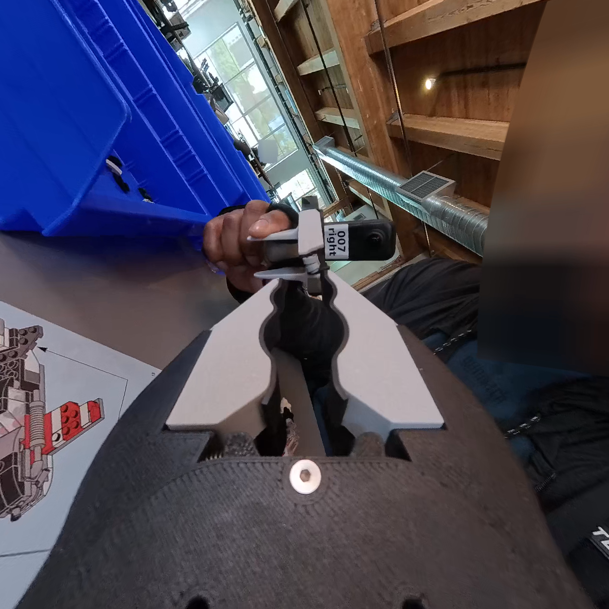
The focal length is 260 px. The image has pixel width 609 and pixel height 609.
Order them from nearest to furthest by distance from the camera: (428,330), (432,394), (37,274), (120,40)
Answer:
1. (432,394)
2. (37,274)
3. (120,40)
4. (428,330)

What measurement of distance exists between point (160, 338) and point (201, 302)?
9.3 cm

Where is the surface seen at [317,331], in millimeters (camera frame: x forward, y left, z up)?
(463, -24, -49)

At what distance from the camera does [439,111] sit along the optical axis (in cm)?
368.7

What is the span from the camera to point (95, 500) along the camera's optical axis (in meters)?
0.051

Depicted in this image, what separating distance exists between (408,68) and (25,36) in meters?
5.218

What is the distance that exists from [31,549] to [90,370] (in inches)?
2.95

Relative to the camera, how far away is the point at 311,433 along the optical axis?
377mm

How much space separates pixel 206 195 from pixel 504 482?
345mm

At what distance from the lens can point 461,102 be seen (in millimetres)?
3270

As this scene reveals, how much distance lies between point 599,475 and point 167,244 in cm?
48.3

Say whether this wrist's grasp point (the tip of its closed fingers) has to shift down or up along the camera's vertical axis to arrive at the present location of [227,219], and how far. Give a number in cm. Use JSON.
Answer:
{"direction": "up", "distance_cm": 6.2}

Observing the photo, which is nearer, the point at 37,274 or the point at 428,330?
the point at 37,274

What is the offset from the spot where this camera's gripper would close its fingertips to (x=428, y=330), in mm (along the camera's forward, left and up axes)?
(246, -193, -56)

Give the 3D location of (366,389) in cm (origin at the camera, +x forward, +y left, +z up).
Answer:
(7.2, -1.7, -2.4)

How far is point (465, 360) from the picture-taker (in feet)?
1.148

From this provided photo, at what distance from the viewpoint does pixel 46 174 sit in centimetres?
12.2

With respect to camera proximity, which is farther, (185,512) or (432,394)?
(432,394)

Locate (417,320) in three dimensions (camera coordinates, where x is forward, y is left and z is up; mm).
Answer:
(414, -184, -25)

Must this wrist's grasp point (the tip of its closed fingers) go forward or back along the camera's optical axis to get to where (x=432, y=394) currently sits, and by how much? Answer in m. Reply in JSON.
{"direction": "back", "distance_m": 0.082}

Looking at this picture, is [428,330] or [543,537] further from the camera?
[428,330]

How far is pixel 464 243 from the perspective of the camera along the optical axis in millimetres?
3088

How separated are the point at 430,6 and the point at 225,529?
422.7 cm

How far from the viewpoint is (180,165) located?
0.300m

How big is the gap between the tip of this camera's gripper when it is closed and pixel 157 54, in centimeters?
32.1

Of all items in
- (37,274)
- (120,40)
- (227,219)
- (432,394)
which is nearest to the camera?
(432,394)

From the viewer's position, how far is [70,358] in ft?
0.443
